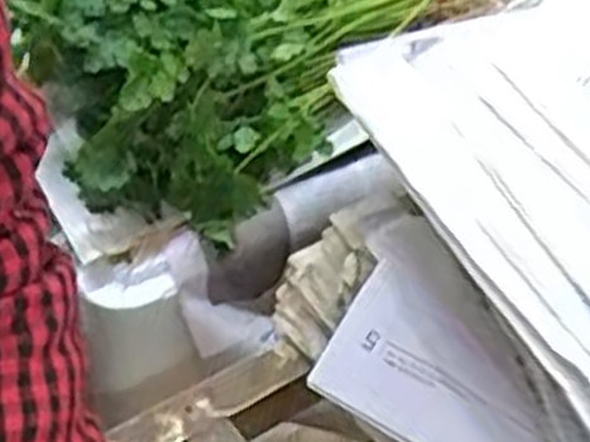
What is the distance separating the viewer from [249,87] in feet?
1.92

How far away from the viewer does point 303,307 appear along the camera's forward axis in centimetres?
52.5

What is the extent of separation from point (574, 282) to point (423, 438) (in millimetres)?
107

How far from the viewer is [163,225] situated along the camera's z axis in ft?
1.87

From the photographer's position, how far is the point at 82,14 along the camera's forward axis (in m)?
0.53

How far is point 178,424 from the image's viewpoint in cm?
48.4

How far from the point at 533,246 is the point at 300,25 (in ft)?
0.84

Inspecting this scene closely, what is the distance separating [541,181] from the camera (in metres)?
0.43

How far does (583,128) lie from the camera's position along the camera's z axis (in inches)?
17.39

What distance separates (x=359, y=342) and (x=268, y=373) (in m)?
0.06

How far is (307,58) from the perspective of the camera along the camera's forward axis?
603 millimetres

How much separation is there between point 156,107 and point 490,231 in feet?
0.73

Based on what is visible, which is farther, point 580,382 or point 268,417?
point 268,417

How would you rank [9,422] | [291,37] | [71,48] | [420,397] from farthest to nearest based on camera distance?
[291,37]
[71,48]
[420,397]
[9,422]

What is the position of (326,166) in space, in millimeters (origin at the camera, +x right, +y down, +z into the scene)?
(20, -34, 620)

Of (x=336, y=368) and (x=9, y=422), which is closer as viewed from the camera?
(x=9, y=422)

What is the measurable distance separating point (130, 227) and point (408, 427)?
201mm

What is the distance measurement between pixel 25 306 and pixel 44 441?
0.05m

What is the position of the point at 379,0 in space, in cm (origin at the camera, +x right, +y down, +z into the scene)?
(5.5, -14.3, 64.2)

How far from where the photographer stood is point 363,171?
0.60 m

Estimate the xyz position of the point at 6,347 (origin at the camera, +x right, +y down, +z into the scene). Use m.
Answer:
(-0.106, 0.047, 0.371)

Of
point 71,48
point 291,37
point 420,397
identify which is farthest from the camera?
point 291,37

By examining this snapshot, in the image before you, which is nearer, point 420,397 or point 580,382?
point 580,382
